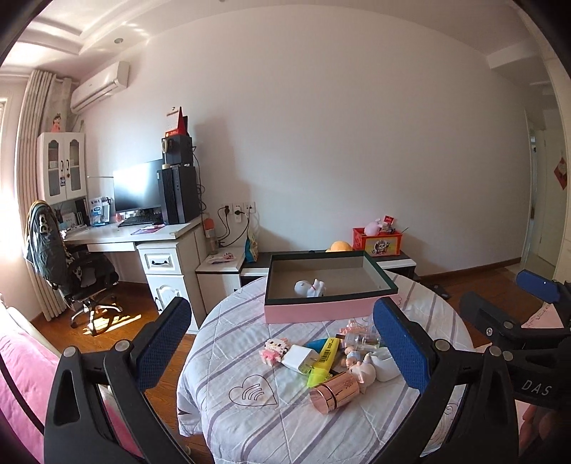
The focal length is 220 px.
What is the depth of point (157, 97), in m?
1.390
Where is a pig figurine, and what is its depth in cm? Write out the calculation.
Position in the image: (304, 289)
Edge pixels: (294, 289), (325, 287)
Size in pixels = √((325 - 294)² + (289 - 287)²) = 31 px
Actual size ≈ 6.9 cm
Depth = focal length × actual size / size in pixels = 220 × 6.9 / 31 = 49.0 cm
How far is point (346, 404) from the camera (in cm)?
22.2
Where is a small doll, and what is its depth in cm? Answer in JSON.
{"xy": [274, 350], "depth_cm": 32.4}
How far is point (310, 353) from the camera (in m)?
0.289
